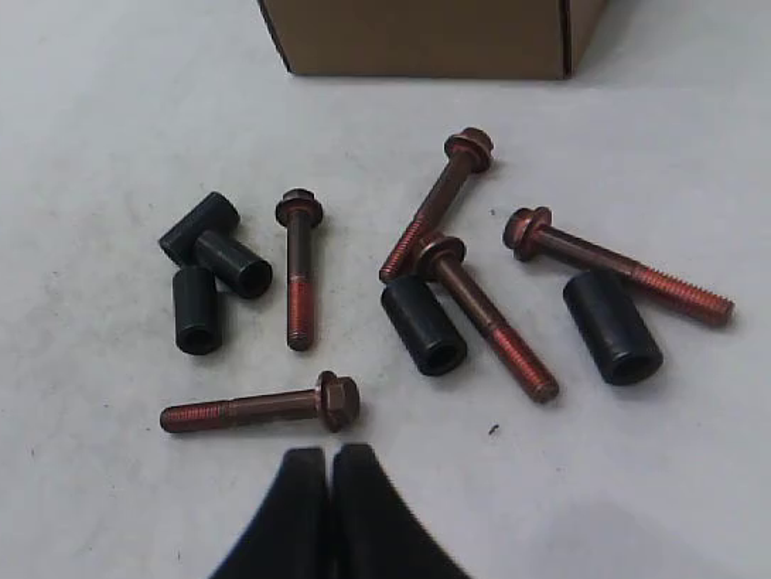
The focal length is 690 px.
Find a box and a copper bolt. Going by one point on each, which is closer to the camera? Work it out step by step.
Box: at (442, 38), depth ≈ 31.1 cm
Copper bolt: at (531, 234), depth ≈ 24.2 cm
Depths: 24.2 < 31.1
Closer: copper bolt
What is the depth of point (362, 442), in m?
0.225
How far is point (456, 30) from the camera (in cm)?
30.4
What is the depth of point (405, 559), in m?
0.085
